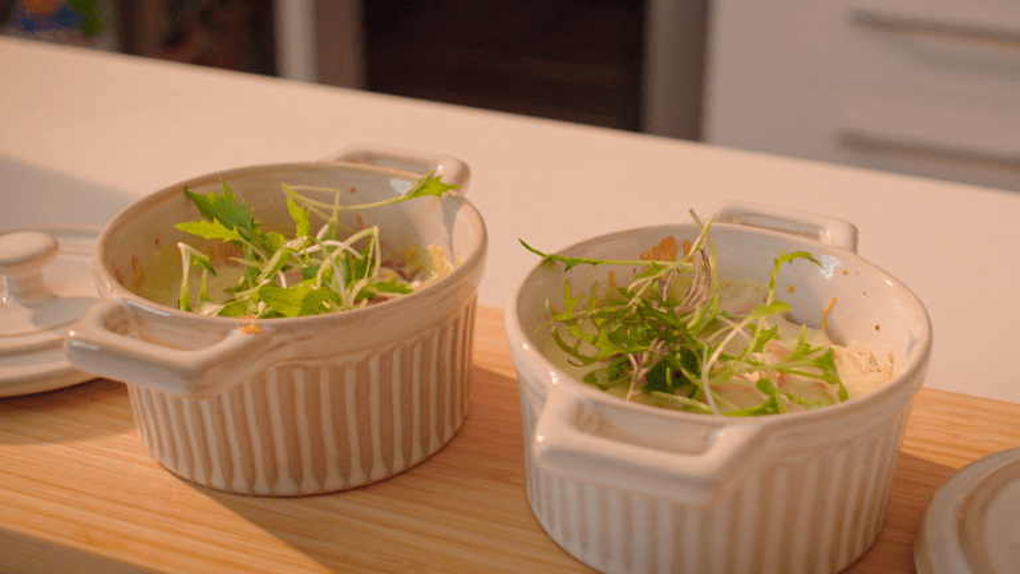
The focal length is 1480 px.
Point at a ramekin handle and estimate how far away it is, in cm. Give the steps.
Location: (632, 459)
Edge pixels: (534, 440), (752, 464)
Size in the image = √((752 − 534)² + (464 − 440)²) = 219 px
Real size ≈ 4.9 cm
Depth = focal length × real size ÷ size in the image = 1480 × 4.9 ÷ 219 = 33.1 cm
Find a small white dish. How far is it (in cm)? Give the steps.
Location: (290, 363)
Edge pixels: (75, 363), (473, 307)
Size in the image = √((473 − 75)² + (363 − 307)²) = 402 px
Real size ≈ 11.3 cm
Depth = focal length × real size ÷ size in the image = 1480 × 11.3 ÷ 402 = 41.6 cm
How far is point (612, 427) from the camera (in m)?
0.349
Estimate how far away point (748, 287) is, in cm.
43.5
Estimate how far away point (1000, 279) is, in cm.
53.7
